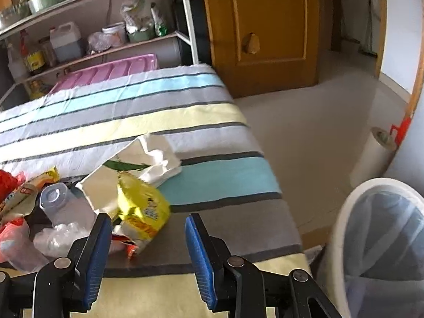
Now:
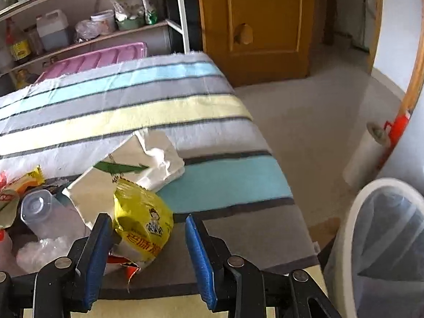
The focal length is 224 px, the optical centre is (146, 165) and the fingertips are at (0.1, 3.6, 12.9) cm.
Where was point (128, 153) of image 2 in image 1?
[132, 154]
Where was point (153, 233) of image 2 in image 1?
[149, 217]
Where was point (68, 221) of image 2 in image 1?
[79, 209]
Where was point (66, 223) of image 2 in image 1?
[78, 211]
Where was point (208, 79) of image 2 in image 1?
[209, 89]
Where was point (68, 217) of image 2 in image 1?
[79, 206]
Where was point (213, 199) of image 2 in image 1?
[206, 193]
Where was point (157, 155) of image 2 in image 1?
[157, 155]
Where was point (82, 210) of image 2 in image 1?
[92, 200]
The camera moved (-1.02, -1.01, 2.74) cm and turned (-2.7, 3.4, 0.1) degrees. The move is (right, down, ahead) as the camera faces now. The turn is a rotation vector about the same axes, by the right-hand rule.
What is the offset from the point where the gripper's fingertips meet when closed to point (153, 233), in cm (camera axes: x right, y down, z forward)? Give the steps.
In image 1: (149, 217)
Lens distortion: small
Without the rotation = (149, 217) rotated by (2.7, -3.4, -0.1) degrees = (136, 206)
Parallax in y = 206 - 233 = -27 px
Pixels from centre = 206 - 165 = 41 px
Depth = (focal length * move down - pixels from centre * move ahead) / parallax = (224 * (-1.01) - 41 * 2.74) / (-27) = (-226.24 - 112.34) / (-27) = -338.58 / (-27) = 12.5 cm
Right of the camera ≈ 0.4 cm
Down from the camera ≈ 4.0 cm
From the fingertips = (right, down, depth) - fingertips = (0.4, 4.0, 12.5) - (0.1, 3.6, 12.9) = (0.3, 0.4, -0.4) cm
Between the fingers? yes
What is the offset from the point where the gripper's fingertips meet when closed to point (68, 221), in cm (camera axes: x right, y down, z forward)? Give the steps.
In image 1: (79, 209)
Lens distortion: small
Without the rotation = (79, 209) rotated by (2.7, -3.4, -0.1) degrees = (65, 199)
Parallax in y = 199 - 221 = -22 px
Pixels from centre = 199 - 165 = 34 px
Depth = (focal length * move down - pixels from centre * move ahead) / parallax = (224 * (-1.01) - 34 * 2.74) / (-22) = (-226.24 - 93.16) / (-22) = -319.4 / (-22) = 14.5 cm
Right of the camera ≈ -5.4 cm
Down from the camera ≈ 3.9 cm
From the fingertips = (right, down, depth) - fingertips = (-5.4, 3.9, 14.5) - (0.1, 3.6, 12.9) = (-5.5, 0.3, 1.6) cm
Between the fingers? no
